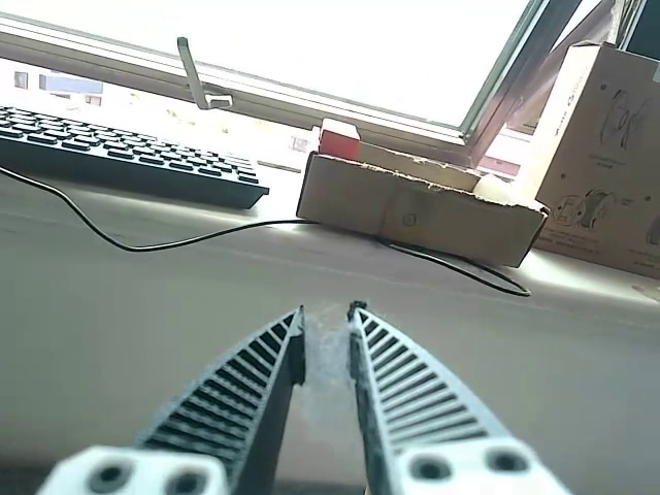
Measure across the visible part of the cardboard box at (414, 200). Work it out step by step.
Actual size ≈ 18.2 cm
Endpoints: (306, 174), (538, 231)
Apparent size = √((538 − 306)² + (231 − 174)²) = 239 px
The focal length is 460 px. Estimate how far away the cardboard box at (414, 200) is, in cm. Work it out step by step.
Distance = focal length × actual size ÷ apparent size = 460 × 18.2 ÷ 239 = 35.0 cm
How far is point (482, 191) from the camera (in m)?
0.445
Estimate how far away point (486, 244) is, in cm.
36.0
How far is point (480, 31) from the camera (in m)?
0.657
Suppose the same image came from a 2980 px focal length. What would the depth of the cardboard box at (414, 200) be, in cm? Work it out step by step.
Distance = focal length × actual size ÷ apparent size = 2980 × 18.2 ÷ 239 = 226.9 cm
